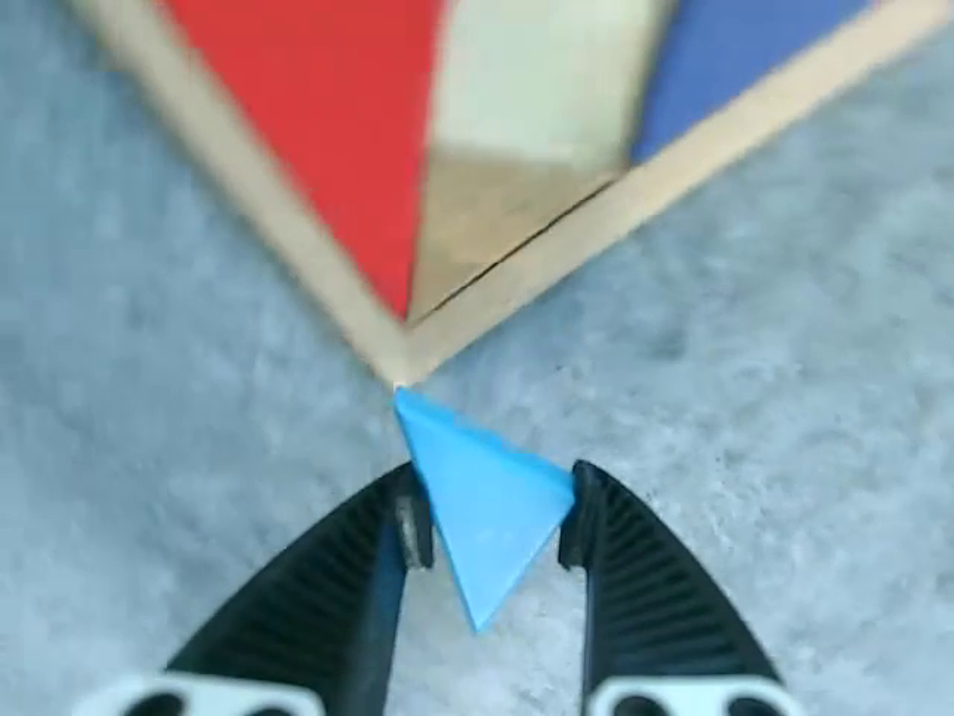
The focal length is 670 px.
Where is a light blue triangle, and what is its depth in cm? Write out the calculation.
Pixel: (501, 500)
Opposite edges: (432, 512), (557, 466)
Size in the image = √((557 − 432)² + (512 − 466)²) = 133 px
Physical size ≈ 2.3 cm
Distance = focal length × physical size / size in the image = 670 × 2.3 / 133 = 11.6 cm
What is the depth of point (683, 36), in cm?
11.6
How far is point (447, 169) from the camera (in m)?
0.124
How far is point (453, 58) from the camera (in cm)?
12.3
